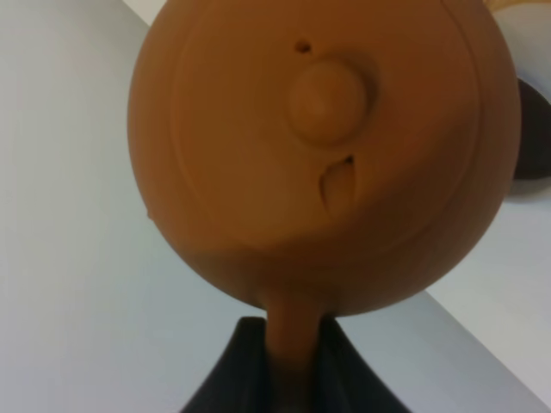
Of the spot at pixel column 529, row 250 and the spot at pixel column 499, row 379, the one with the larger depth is the spot at pixel column 499, row 379.
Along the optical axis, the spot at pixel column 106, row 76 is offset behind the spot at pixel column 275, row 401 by 30.1 cm.
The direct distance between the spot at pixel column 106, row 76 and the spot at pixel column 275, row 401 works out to 35.2 cm.
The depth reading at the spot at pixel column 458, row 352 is 36.1 cm.
